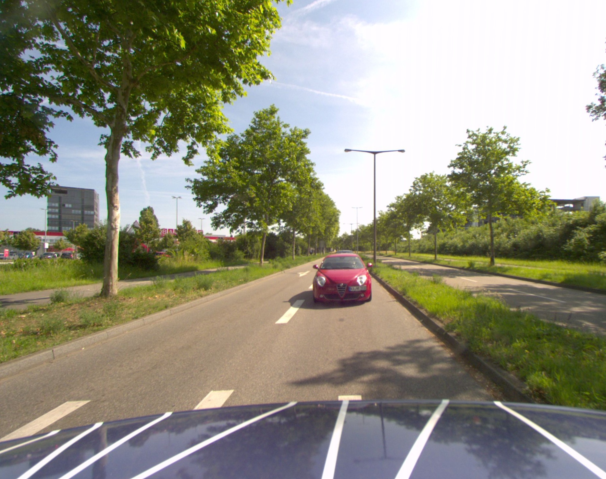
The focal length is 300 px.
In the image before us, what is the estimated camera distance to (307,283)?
1513 centimetres

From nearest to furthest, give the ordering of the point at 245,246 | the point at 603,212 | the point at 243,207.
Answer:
1. the point at 243,207
2. the point at 603,212
3. the point at 245,246

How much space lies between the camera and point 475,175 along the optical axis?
21259mm

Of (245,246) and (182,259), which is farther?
(245,246)

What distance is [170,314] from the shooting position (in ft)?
26.5

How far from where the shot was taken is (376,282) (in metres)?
14.2

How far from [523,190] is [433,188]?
15.9m

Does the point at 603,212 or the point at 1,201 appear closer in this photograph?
the point at 1,201

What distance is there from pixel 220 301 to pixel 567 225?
119ft

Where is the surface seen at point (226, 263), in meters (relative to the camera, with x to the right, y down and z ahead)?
(-7.76, 2.55, 32.69)

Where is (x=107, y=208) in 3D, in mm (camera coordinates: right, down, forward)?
(-5156, -811, 8885)

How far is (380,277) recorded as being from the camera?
46.7 feet

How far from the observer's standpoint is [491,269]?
19797mm

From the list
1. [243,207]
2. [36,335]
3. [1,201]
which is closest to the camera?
[36,335]

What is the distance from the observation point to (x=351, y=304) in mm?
8837

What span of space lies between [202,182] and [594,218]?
39818mm

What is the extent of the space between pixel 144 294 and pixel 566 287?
17127 mm

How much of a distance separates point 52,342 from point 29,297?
8.89 m

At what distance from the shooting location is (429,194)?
32.9 metres

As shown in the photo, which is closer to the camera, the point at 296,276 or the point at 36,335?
the point at 36,335

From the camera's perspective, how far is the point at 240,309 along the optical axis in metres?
9.06

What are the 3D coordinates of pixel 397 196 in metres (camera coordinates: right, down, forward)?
(17.62, -7.79, 52.72)

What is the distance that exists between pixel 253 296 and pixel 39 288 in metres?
9.17
